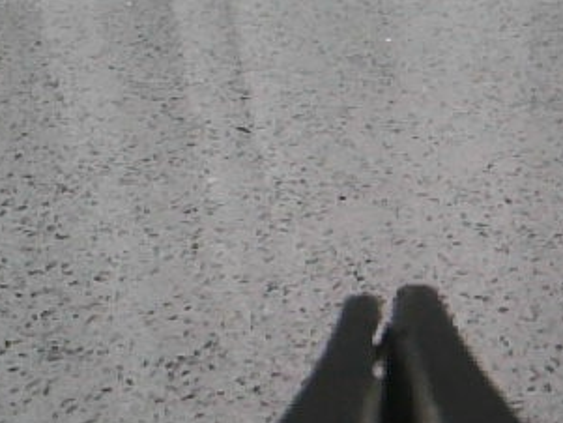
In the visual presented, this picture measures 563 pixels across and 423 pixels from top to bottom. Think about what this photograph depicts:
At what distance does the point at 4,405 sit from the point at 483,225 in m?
0.14

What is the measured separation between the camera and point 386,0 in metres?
0.44

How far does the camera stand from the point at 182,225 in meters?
0.28

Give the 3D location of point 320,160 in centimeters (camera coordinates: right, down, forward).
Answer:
(1.3, -1.7, 31.2)

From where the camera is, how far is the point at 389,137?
1.057ft

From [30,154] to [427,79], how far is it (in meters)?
0.15

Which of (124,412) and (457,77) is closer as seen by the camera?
(124,412)

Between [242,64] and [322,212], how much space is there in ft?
0.38

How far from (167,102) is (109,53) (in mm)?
57

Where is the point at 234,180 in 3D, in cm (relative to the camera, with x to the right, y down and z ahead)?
(-1.5, -1.0, 30.3)

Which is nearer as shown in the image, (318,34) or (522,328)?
(522,328)

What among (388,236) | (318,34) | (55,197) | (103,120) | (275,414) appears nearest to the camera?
(275,414)

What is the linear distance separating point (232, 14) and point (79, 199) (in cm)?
16.0

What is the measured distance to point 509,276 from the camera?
0.835 feet

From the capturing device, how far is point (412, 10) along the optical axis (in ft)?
1.40

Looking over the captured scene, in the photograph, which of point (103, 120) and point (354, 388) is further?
point (103, 120)

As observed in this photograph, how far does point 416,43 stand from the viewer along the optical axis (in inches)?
15.39

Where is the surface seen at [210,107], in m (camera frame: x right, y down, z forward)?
(-0.027, -0.039, 0.348)

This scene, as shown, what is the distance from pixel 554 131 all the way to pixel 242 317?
0.14 metres

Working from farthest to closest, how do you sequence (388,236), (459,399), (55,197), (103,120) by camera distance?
(103,120) → (55,197) → (388,236) → (459,399)

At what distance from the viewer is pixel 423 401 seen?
87 mm

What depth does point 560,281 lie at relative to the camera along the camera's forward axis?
0.25m

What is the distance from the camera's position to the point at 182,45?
39.8cm
